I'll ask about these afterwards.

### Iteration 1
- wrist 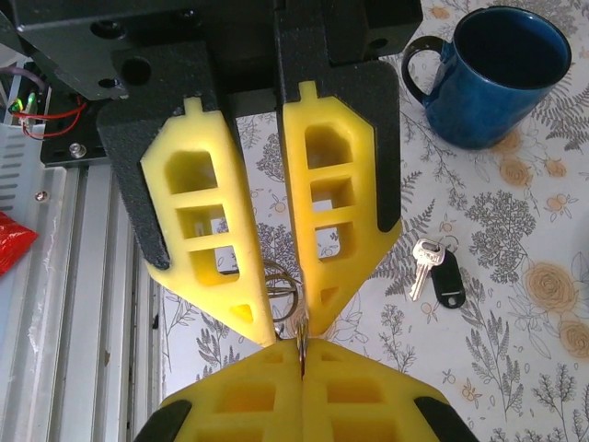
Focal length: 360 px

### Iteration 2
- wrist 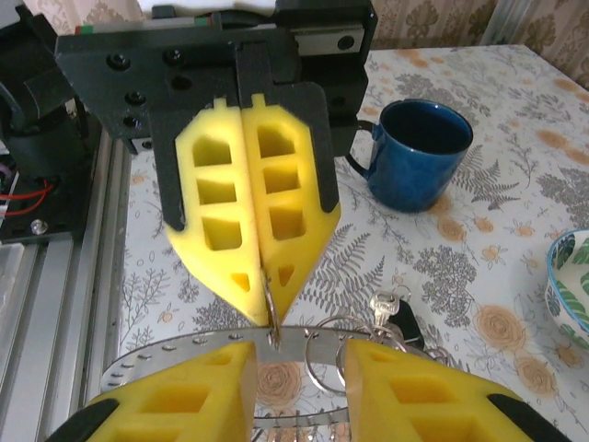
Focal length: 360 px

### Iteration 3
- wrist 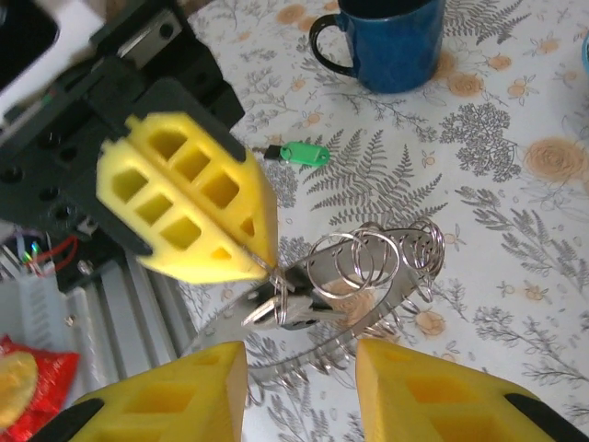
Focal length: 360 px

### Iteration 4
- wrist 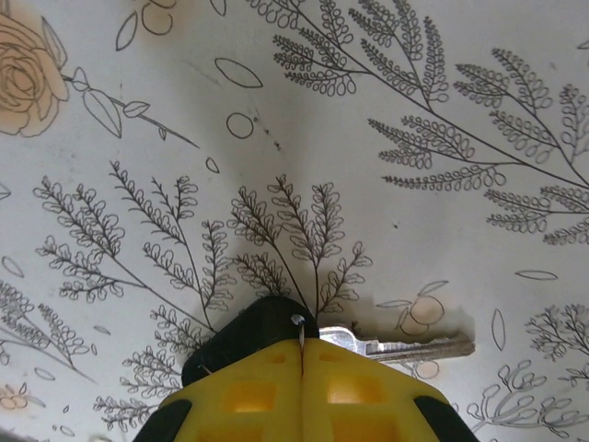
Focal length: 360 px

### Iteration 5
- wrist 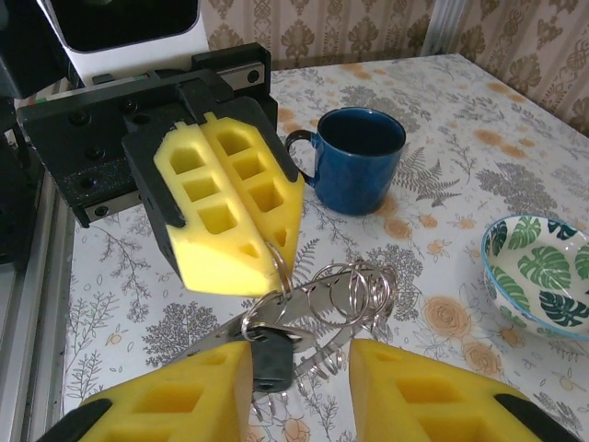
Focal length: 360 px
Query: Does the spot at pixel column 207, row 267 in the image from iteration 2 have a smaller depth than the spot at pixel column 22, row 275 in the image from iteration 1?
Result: Yes.
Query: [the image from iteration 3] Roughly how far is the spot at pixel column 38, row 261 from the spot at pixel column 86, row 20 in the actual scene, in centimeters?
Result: 32.2 cm.
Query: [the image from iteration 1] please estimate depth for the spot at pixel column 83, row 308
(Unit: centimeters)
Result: 27.7 cm.
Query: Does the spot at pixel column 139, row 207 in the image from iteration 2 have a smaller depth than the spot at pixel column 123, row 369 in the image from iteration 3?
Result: No.
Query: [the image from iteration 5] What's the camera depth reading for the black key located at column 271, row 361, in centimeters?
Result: 12.0 cm.
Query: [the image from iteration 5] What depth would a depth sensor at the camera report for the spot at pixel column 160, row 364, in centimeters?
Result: 27.4 cm.
